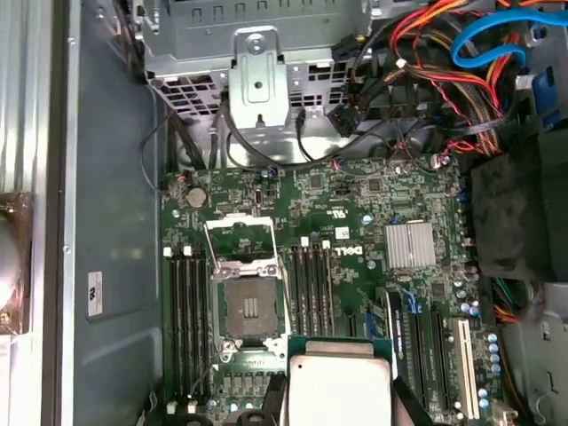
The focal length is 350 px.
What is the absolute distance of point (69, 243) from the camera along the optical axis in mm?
204

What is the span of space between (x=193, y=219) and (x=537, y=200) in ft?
0.95

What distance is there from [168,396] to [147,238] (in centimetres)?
15.7

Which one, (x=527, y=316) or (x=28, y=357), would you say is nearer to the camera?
(x=28, y=357)

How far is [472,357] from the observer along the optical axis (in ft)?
1.10

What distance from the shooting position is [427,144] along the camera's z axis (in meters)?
0.35

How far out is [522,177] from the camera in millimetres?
255

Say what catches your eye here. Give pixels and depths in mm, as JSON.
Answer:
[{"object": "green circuit board", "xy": [355, 204], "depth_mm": 350}, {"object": "held cpu", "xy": [342, 386], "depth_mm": 147}, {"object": "cpu cover", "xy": [238, 223], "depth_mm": 352}]

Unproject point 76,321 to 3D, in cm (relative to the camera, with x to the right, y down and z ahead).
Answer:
(-12.5, 6.2, 21.1)

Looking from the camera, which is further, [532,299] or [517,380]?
[517,380]

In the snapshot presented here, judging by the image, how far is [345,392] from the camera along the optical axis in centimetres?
14.6

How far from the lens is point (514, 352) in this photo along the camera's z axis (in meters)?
0.32

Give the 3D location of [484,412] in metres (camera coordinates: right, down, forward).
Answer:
(0.190, 0.181, 0.326)

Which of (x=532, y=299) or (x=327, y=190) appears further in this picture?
(x=327, y=190)

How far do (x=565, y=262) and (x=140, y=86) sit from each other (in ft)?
1.21

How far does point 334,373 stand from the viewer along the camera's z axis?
0.488 ft

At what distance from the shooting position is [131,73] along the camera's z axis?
305 millimetres

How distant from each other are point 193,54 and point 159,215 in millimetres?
158
